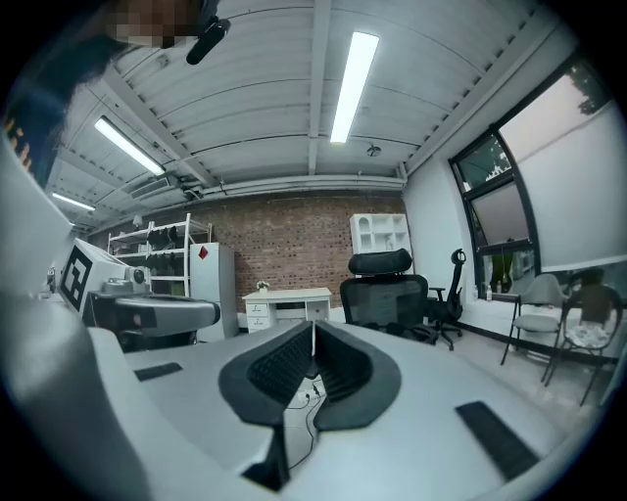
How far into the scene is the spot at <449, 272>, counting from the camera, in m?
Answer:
1.713 m
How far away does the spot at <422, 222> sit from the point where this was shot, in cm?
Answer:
222.9 cm
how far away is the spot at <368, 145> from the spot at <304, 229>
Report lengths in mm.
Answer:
1744 mm
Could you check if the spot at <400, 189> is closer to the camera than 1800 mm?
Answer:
No
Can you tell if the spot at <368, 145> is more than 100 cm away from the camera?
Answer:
Yes
